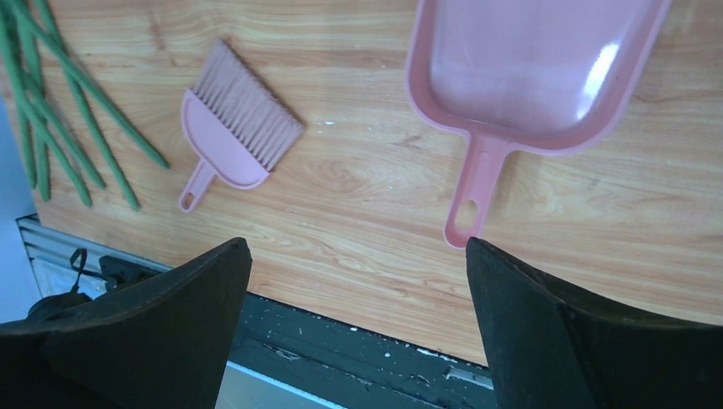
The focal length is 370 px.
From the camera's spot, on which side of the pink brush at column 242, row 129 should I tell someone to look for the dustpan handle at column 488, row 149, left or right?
Right
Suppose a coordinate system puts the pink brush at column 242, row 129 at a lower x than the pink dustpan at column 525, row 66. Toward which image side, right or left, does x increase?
Right
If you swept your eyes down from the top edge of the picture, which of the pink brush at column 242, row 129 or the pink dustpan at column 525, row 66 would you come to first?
The pink dustpan
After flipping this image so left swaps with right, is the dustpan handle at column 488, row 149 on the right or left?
Left
